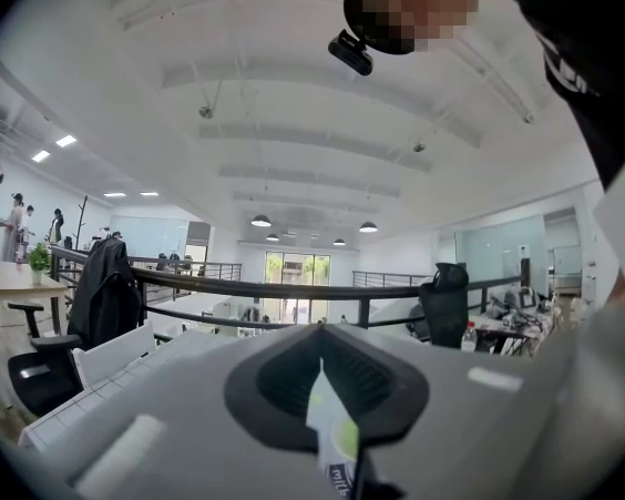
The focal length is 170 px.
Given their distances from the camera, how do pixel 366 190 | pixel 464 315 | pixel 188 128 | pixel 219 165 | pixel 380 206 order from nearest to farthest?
pixel 464 315 → pixel 188 128 → pixel 219 165 → pixel 366 190 → pixel 380 206

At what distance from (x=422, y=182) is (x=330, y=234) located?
3.485m

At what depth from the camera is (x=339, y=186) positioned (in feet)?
13.382

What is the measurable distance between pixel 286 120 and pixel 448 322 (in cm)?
332.8

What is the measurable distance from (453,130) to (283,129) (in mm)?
2991

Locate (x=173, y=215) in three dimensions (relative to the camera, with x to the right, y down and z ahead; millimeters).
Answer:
(-3956, -939, 3913)

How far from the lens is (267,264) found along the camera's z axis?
18.907ft

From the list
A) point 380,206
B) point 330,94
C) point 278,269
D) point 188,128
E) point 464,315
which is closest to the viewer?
point 464,315

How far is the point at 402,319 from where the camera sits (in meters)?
1.012

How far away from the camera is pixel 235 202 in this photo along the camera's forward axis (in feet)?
15.421

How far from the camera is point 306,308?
556.5 centimetres

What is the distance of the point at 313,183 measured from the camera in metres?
4.008

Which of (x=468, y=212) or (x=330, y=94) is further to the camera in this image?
(x=468, y=212)

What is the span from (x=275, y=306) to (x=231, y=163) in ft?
14.875

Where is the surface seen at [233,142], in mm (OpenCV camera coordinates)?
(-1583, -2118, 2776)

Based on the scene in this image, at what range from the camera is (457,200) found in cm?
273.6

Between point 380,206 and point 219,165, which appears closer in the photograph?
point 219,165

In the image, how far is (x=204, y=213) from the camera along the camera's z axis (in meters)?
3.586

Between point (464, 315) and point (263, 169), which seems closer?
point (464, 315)

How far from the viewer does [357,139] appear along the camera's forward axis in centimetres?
270.8

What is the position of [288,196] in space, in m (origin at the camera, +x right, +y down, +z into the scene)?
(-0.690, -1.532, 4.645)

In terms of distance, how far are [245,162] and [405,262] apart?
4.923m

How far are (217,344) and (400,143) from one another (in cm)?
379.3
